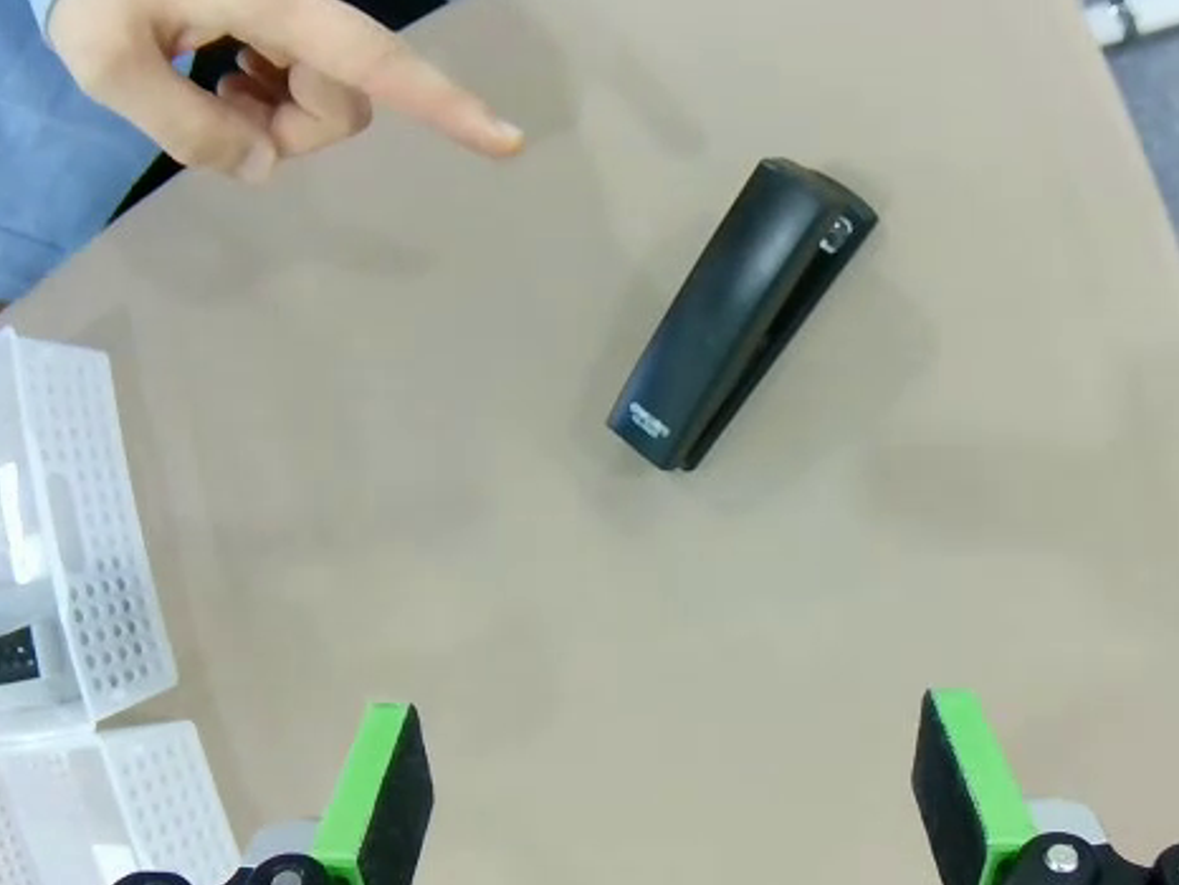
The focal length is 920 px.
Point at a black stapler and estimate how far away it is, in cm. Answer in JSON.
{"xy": [795, 223], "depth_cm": 27.4}
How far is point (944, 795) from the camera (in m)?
0.120
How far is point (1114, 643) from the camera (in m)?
0.300
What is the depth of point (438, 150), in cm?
37.8
